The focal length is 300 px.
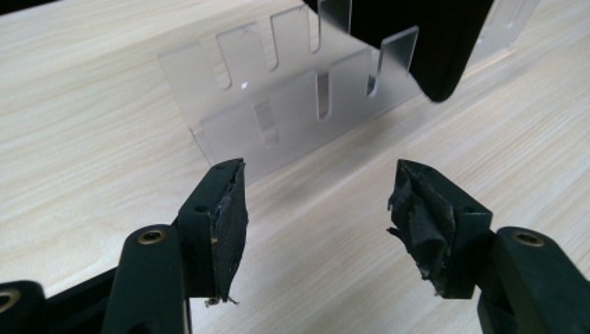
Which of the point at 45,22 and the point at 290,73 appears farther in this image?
the point at 45,22

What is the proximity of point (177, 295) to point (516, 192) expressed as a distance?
22.1 cm

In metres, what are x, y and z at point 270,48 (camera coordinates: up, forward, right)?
(0.089, 0.226, -0.017)

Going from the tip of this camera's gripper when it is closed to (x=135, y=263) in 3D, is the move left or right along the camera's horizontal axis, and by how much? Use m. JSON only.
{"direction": "left", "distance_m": 0.042}

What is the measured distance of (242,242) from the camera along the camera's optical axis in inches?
3.89

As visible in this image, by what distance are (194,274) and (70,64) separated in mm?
312

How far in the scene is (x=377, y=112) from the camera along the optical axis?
23.2cm

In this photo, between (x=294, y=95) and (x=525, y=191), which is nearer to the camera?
(x=294, y=95)

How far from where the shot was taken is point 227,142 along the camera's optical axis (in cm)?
16.0

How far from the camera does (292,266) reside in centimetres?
17.1

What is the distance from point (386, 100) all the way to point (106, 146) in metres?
0.214

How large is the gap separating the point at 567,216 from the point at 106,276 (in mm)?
242

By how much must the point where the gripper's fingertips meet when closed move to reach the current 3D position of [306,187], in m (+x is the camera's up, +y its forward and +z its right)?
(-0.007, 0.090, -0.002)

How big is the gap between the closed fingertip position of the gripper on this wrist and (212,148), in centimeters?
7.0

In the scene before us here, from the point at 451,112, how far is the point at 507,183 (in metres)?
0.070

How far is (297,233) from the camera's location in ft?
0.601

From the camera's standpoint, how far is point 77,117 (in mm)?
246

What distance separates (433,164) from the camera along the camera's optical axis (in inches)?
8.33

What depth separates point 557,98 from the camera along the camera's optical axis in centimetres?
24.5

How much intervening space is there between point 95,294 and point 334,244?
13.4 cm

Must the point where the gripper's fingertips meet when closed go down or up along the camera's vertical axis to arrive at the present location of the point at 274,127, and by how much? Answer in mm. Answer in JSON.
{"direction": "up", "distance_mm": 29}

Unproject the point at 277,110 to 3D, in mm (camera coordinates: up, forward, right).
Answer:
(30, 164, -9)

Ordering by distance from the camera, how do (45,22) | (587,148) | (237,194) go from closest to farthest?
(237,194) < (587,148) < (45,22)

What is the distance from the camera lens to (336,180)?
20.6cm

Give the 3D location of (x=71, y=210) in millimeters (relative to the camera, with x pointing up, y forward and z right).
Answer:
(-29, 194, -144)

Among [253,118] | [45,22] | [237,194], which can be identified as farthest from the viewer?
[45,22]

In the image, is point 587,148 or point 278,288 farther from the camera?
point 587,148
